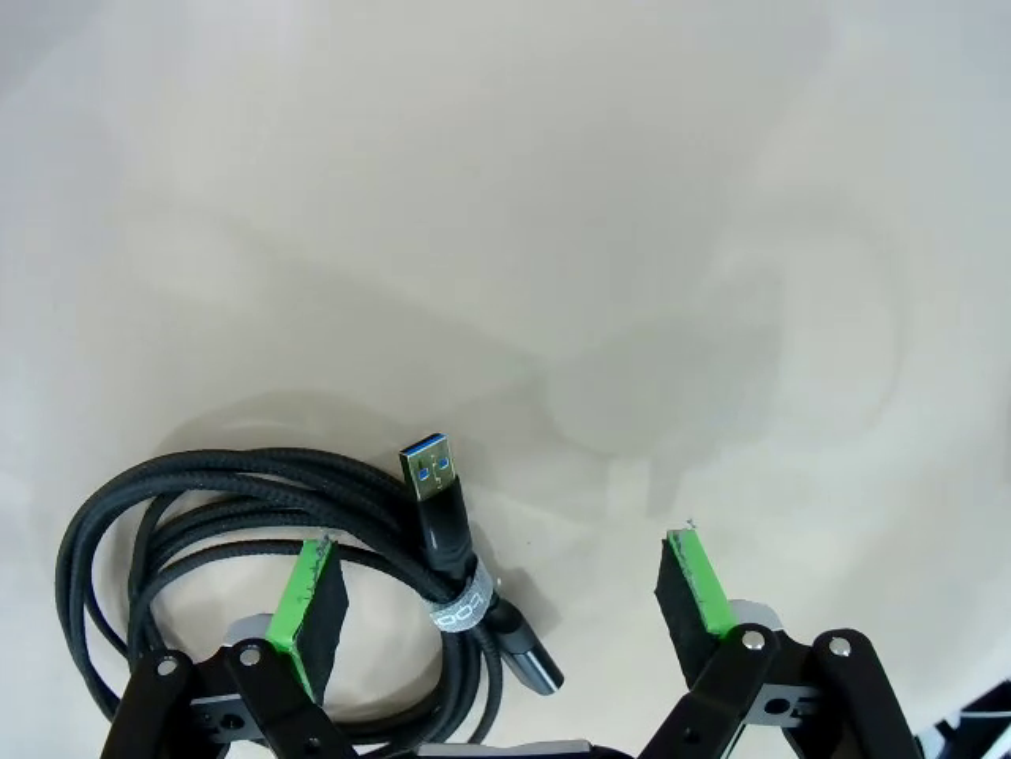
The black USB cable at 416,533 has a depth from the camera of 5.4 inches.
